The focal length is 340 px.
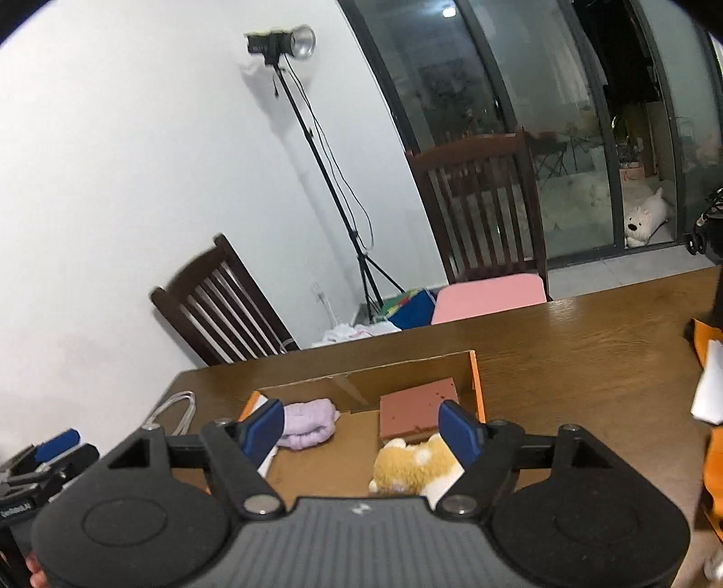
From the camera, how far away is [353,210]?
172.3 cm

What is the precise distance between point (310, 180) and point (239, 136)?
512 millimetres

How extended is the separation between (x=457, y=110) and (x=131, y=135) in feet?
4.92

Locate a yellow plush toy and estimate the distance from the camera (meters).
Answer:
[414, 466], 0.312 meters

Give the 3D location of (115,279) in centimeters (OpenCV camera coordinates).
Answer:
(-63.4, -12.2, 68.6)

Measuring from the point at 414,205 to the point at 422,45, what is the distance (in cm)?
91.3

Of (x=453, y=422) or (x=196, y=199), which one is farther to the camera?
(x=196, y=199)

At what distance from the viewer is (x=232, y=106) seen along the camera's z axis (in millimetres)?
1213

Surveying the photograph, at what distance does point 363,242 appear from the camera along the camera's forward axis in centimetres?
183.0

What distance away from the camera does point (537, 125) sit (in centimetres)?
137.3

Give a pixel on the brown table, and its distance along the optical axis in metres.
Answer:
[588, 335], 0.403 metres

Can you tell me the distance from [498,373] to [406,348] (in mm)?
170

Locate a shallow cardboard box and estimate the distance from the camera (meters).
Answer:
(473, 376), 0.372 meters

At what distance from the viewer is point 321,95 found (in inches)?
54.77

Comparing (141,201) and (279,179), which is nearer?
(141,201)

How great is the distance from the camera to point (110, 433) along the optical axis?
60.4 centimetres

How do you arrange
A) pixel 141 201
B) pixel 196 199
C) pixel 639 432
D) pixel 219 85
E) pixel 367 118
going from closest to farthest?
pixel 639 432
pixel 141 201
pixel 196 199
pixel 219 85
pixel 367 118

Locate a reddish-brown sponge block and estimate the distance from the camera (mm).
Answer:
[418,407], 396 mm

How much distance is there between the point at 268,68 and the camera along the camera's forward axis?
1309mm

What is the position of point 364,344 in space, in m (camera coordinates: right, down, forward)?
(0.003, 0.031, 0.606)

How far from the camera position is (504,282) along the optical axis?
1037 millimetres
